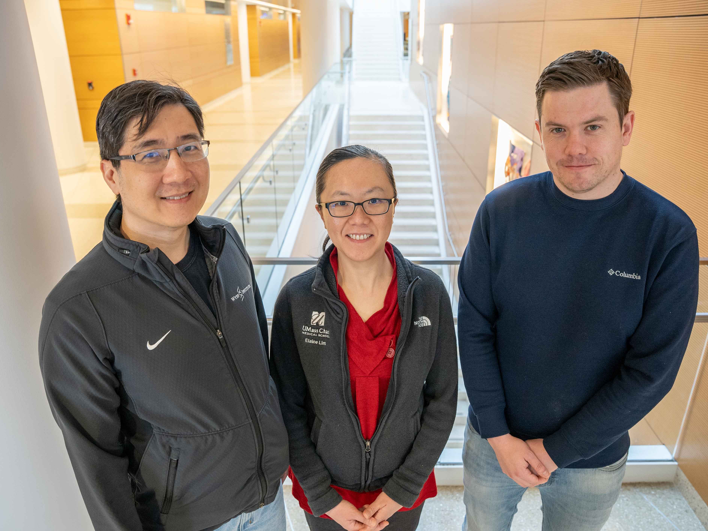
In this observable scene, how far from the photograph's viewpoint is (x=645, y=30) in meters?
2.96

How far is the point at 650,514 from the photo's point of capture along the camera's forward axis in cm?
247

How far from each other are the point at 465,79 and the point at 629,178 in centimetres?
794

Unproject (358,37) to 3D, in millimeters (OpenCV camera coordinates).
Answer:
(249, -11552, 24827)

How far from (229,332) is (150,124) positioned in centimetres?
58

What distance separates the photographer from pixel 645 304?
143cm

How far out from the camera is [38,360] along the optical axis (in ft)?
4.80

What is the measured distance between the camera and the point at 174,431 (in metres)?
1.30

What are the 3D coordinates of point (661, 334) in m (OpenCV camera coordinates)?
(0.87, 0.19, 1.38)

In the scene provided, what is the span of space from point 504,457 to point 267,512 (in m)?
0.78

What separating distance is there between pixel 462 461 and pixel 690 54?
7.95 ft

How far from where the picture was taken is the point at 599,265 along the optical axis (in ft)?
4.75

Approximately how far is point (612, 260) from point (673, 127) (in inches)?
69.0

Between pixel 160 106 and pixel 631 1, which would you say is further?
pixel 631 1

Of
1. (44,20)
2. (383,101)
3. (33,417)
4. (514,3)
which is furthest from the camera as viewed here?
(383,101)

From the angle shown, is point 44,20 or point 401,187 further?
point 401,187

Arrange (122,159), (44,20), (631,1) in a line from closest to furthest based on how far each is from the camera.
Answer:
(122,159) → (631,1) → (44,20)

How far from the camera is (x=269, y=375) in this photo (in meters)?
1.54

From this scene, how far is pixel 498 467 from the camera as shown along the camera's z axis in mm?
1706

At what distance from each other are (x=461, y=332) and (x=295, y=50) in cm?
3390

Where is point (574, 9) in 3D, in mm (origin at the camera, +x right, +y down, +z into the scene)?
(1783, -2070, 3951)

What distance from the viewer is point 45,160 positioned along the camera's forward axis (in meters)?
1.54

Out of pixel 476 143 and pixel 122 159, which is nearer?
pixel 122 159
